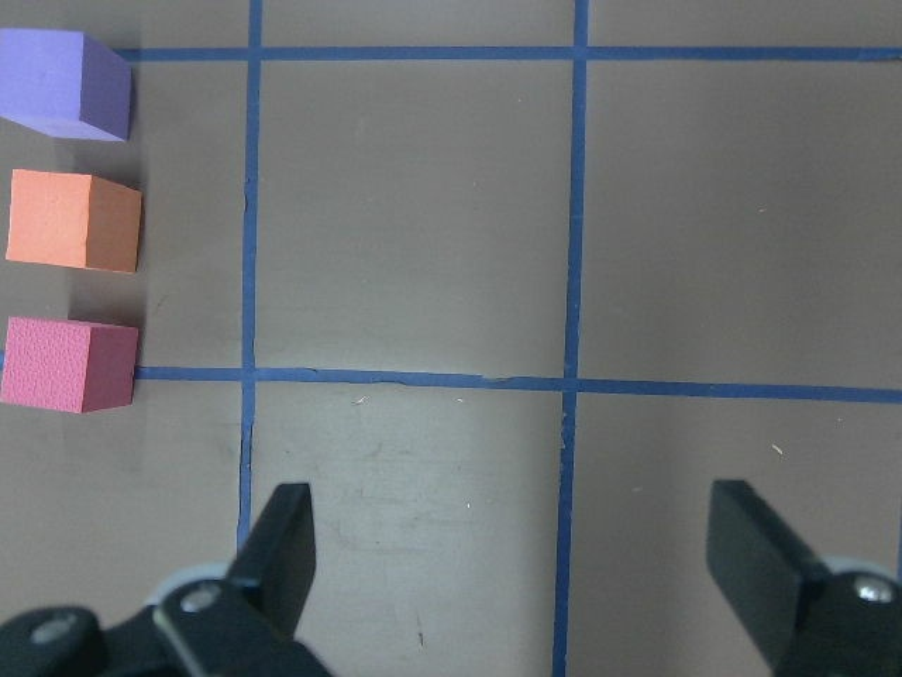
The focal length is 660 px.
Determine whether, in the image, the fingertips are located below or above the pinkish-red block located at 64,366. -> below
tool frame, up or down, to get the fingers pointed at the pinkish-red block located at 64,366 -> down
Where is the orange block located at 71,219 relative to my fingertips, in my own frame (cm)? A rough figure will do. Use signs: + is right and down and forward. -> [-28, -6, 29]
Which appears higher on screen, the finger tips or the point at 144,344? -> the point at 144,344
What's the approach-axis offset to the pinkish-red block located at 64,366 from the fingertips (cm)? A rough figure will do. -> 27
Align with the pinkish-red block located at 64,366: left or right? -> left
